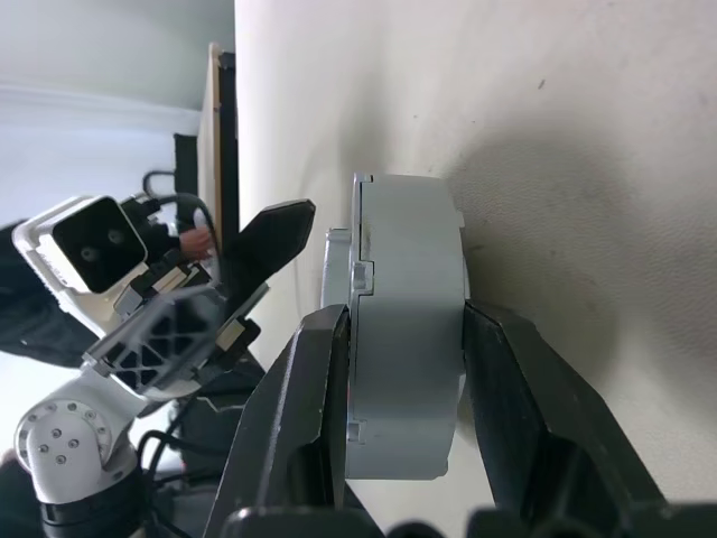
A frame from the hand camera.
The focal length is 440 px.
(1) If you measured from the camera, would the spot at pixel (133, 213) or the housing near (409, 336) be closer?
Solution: the housing near (409, 336)
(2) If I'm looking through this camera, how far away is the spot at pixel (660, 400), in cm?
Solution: 9 centimeters
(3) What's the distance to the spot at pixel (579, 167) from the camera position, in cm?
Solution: 10 centimeters
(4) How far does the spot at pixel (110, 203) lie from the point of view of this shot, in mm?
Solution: 215 millimeters
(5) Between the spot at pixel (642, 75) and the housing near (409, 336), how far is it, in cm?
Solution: 7 centimeters
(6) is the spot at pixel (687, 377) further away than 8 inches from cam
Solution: no
